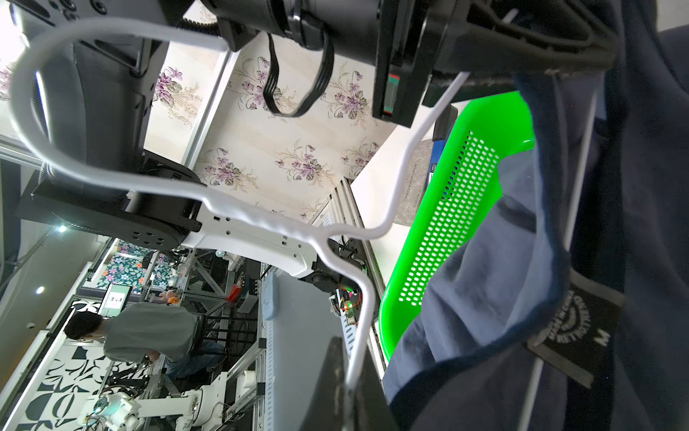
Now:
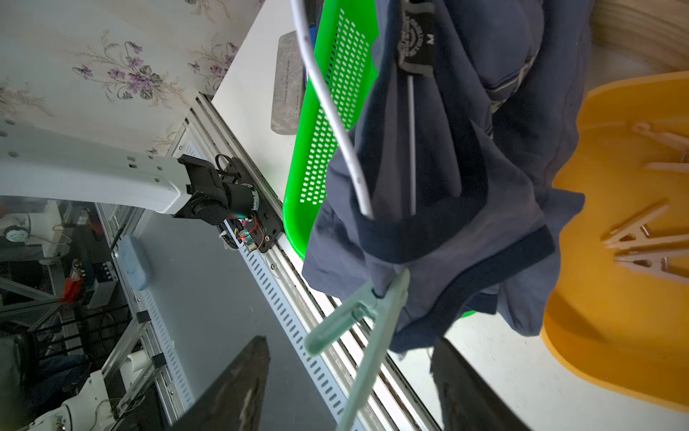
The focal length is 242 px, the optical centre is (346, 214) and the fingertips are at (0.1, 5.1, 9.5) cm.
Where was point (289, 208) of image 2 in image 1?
[387, 306]
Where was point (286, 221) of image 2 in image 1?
[382, 316]
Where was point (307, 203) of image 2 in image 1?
[405, 303]
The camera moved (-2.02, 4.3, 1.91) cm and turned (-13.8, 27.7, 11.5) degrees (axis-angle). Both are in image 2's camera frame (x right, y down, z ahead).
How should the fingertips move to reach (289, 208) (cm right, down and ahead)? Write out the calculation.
In image 1: (387, 306)
Lens distortion: small, but non-square pixels can throw off triangulation
Depth ≈ 32.5 cm
Right of the camera = (x - centre x) × depth / focal length = (289 - 346) × 32.5 / 242 = -7.7 cm
Down from the camera = (y - centre y) × depth / focal length = (208 - 214) × 32.5 / 242 = -0.8 cm
From the fingertips = (right, down, depth) - fingertips = (-7.7, -0.8, 32.5) - (0.1, 5.1, 9.5) = (-7.8, -5.9, 23.0) cm
Would closing now pinch that exact spot? no
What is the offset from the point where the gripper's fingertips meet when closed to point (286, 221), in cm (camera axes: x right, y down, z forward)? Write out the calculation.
In image 1: (382, 316)
Lens distortion: small, but non-square pixels can throw off triangulation
Depth ≈ 32.4 cm
Right of the camera = (x - centre x) × depth / focal length = (286 - 346) × 32.4 / 242 = -8.0 cm
Down from the camera = (y - centre y) × depth / focal length = (221 - 214) × 32.4 / 242 = 0.9 cm
From the fingertips = (right, down, depth) - fingertips = (-8.0, 0.9, 32.4) - (0.1, 5.1, 9.5) = (-8.1, -4.2, 22.9) cm
Would closing now pinch that exact spot? no
